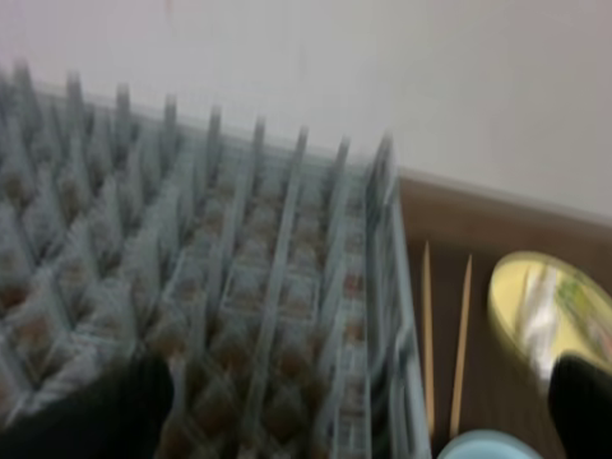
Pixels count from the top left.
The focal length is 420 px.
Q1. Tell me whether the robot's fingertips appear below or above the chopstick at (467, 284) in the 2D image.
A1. below

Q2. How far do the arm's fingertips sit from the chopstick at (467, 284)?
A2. approx. 44.9 centimetres

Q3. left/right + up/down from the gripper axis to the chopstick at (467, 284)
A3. right 14.0 centimetres, down 21.8 centimetres

